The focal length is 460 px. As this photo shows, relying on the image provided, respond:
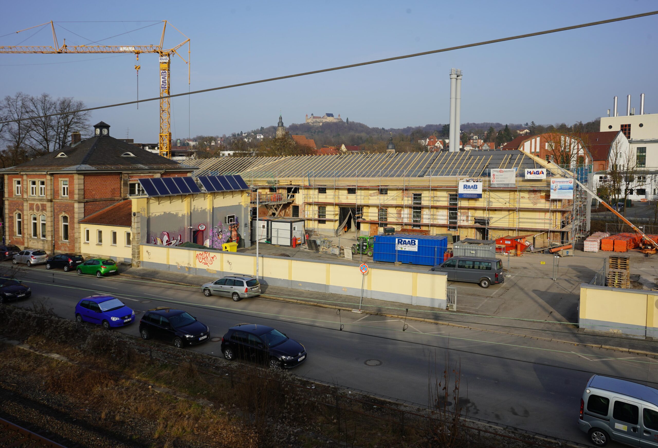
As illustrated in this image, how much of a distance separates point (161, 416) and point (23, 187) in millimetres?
37727

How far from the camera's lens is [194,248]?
103 ft

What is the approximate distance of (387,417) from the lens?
36.7ft

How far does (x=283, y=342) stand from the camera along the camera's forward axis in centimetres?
1530

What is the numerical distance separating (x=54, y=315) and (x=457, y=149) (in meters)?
51.6

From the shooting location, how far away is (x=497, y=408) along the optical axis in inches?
477

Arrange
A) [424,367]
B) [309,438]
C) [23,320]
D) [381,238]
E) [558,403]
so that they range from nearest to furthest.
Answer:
[309,438] < [558,403] < [424,367] < [23,320] < [381,238]

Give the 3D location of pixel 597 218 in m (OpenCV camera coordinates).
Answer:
(32.99, -0.62, 56.75)

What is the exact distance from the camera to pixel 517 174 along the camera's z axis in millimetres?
40969

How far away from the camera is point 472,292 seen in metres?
25.7

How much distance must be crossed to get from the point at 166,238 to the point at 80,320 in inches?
559

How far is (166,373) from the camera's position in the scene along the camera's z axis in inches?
555

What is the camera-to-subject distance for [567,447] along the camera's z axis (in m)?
9.86

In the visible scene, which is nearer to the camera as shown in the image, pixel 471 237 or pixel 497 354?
pixel 497 354

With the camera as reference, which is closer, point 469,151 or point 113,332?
point 113,332

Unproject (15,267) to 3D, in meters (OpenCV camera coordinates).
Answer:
(-23.29, 3.25, 34.28)

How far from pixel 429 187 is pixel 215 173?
31.1 m

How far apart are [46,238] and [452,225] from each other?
35238mm

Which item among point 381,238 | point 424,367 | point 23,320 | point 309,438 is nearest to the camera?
point 309,438

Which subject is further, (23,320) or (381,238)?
(381,238)

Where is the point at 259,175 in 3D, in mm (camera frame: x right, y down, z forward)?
(-8426, -5934, 55969)

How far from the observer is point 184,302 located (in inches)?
932

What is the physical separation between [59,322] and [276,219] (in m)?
26.1
